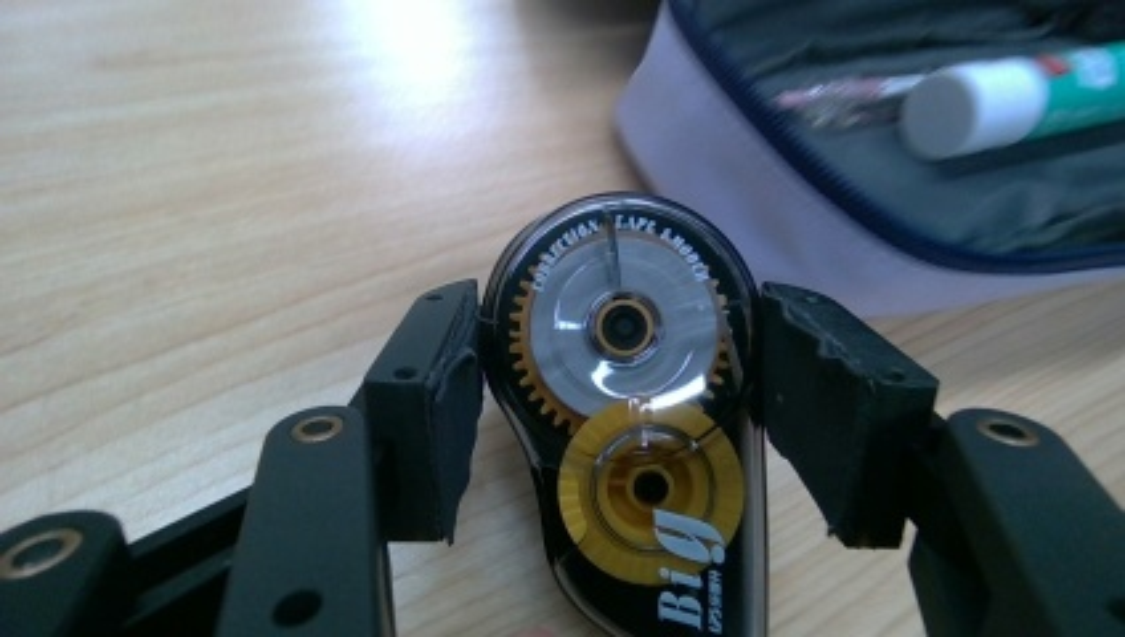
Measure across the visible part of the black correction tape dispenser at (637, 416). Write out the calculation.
True size ≈ 3.7 cm
Endpoints: (514, 423), (747, 410)
Size in pixels = √((747 - 514)² + (423 - 410)²) = 233 px
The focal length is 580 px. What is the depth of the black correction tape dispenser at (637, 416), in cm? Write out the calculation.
Depth = focal length × true size / size in pixels = 580 × 3.7 / 233 = 9.2 cm
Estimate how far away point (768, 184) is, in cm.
12.2
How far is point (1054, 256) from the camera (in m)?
0.12
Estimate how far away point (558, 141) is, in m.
0.17
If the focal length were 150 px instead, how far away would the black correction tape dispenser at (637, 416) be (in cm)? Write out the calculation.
Depth = focal length × true size / size in pixels = 150 × 3.7 / 233 = 2.4 cm
